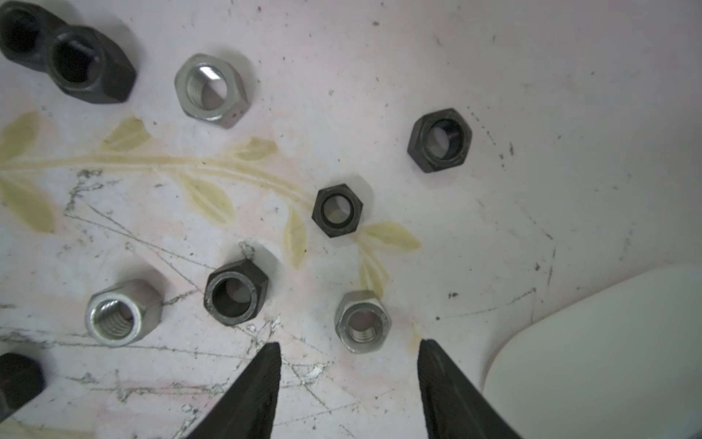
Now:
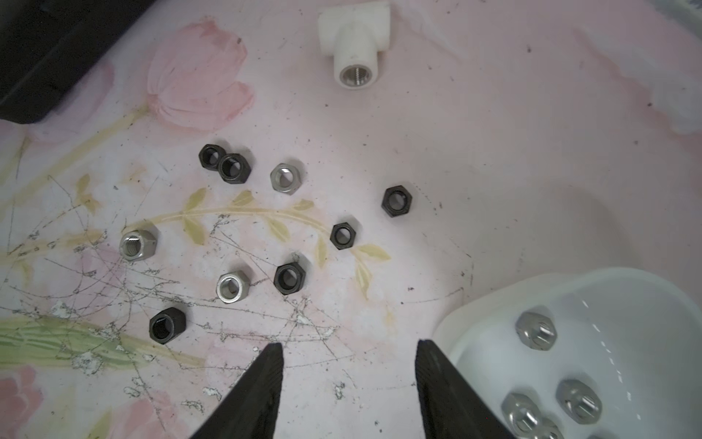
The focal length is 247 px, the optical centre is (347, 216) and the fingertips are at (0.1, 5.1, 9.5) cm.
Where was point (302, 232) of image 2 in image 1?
[257, 204]
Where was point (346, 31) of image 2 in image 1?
out of view
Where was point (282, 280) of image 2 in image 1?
[224, 297]
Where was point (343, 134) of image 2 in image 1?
[332, 2]
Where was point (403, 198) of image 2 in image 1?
[452, 136]
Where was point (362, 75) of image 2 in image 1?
out of view
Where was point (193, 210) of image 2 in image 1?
[17, 162]
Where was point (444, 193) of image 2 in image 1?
[520, 127]
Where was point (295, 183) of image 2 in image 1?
[233, 101]
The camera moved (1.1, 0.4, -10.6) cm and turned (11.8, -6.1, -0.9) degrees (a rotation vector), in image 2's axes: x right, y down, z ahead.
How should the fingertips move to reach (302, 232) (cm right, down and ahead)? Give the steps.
Match in image 1: (257, 204)
Lens distortion: small
Corrected for the turn = (257, 204) rotated by (-11.8, 6.1, 0.9) degrees = (285, 254)
Parallax in y = 254 − 232 = 22 px
Pixels from centre = 254 − 216 = 38 px
Depth = (focal length × move down − pixels from centre × move ahead) ÷ parallax = (247 × 0.4 − 38 × (-10.6)) ÷ 22 = (98.8 − (-402.8)) ÷ 22 = 501.6 ÷ 22 = 22.8 cm
Right of the camera = (x − centre x) × depth ÷ focal length = (302 − 347) × 22.8 ÷ 247 = -4.2 cm
Down from the camera = (y − centre y) × depth ÷ focal length = (232 − 216) × 22.8 ÷ 247 = 1.5 cm
From the fingertips = (right, down, depth) − fingertips = (-4.2, 1.5, 22.8) − (0.1, 5.1, 9.5) = (-4.3, -3.6, 13.3) cm
Between the fingers? no
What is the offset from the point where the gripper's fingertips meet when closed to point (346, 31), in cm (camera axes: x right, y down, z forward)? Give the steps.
Match in image 1: out of view, so can't triangulate
Depth by eye ≈ 21.5 cm
Right of the camera ≈ -0.1 cm
Down from the camera ≈ -15.0 cm
From the fingertips = (right, down, depth) − fingertips = (-0.1, -15.0, 21.5) − (0.1, 5.1, 9.5) = (-0.2, -20.1, 12.0) cm
Between the fingers? no
